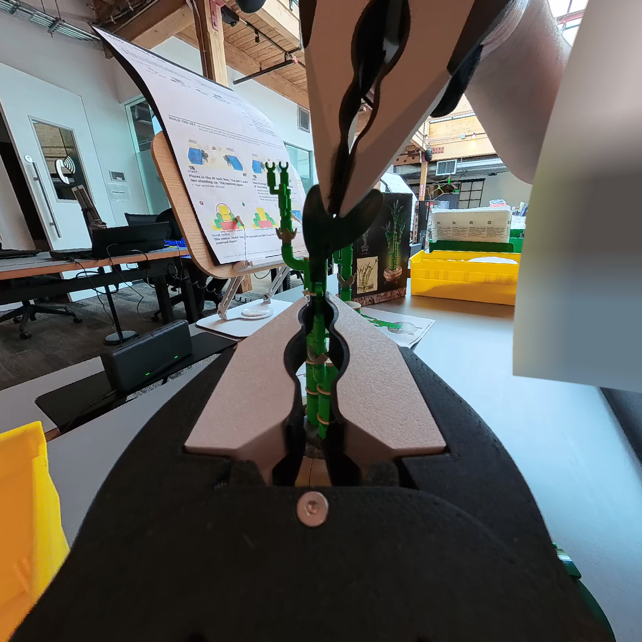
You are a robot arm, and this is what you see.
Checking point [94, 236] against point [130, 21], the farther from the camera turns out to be point [130, 21].
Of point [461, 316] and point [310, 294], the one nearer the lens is point [310, 294].
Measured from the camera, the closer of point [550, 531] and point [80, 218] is point [550, 531].
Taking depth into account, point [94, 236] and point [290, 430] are 160.3 centimetres apart.
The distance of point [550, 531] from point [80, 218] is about 466.1 centimetres.
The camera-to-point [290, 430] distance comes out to 7.1 centimetres.
